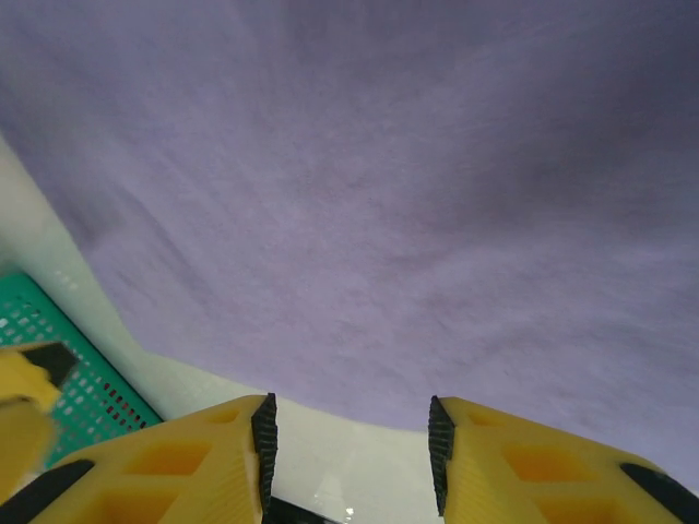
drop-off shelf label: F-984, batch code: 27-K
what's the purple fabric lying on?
a shiny off-white surface
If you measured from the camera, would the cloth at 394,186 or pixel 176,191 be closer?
The cloth at 394,186
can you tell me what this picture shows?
a close view of a light purple cloth spread on a glossy off-white surface, with yellow gripper fingers at the bottom and part of a green perforated basket on the left.
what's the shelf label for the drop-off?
F-984
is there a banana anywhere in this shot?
no, there's no banana in view.
